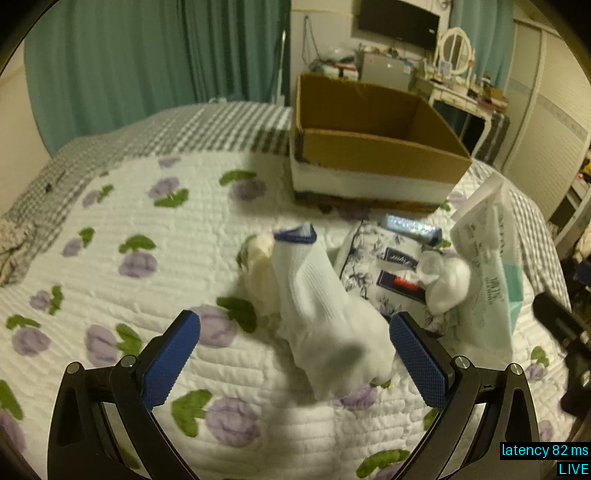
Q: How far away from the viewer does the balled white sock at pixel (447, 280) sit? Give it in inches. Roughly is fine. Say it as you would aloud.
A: six inches
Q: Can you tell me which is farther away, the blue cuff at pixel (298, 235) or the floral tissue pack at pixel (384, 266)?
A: the floral tissue pack
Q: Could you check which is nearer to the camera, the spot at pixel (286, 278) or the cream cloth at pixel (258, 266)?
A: the spot at pixel (286, 278)
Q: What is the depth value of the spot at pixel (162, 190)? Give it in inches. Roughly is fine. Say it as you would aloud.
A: eleven inches
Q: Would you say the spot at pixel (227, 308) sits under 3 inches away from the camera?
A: no
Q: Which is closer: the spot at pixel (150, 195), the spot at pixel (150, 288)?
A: the spot at pixel (150, 288)
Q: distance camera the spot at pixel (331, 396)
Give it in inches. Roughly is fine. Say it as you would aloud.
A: five inches
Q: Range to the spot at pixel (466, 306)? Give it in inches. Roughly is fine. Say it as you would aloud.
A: six inches
